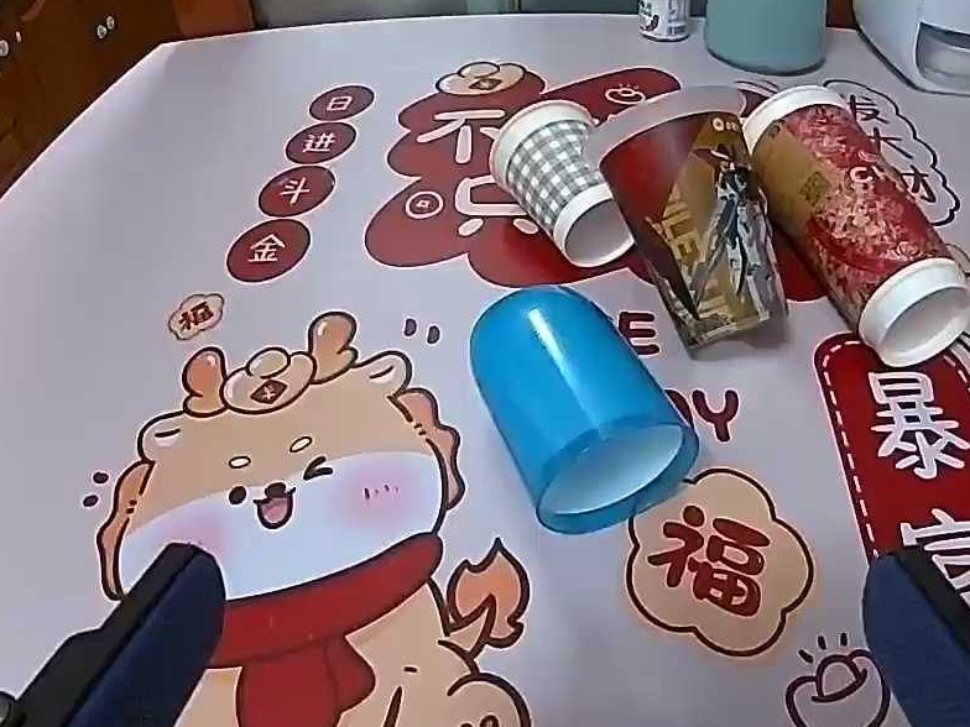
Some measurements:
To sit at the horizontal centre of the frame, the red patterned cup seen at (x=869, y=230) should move left.
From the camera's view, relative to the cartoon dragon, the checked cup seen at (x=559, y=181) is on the right.
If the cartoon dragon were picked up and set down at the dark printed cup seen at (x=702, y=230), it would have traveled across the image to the right.
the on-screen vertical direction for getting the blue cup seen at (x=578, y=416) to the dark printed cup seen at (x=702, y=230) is up
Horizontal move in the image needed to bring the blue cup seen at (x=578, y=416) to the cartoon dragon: left.
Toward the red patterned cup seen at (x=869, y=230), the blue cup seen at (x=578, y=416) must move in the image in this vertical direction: up.
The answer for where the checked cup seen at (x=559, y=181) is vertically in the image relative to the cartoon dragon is up.
